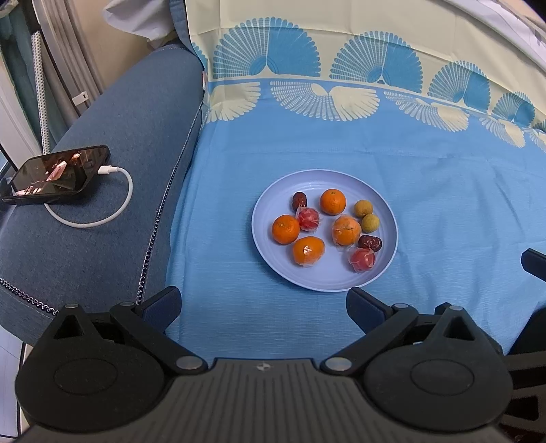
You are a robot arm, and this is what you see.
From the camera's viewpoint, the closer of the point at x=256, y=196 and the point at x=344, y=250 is the point at x=344, y=250.
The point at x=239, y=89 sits five hundred sixty-two millimetres from the camera.
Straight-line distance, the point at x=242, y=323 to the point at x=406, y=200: three hundred nineteen millimetres.
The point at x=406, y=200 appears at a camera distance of three hundred seventy-six millimetres.
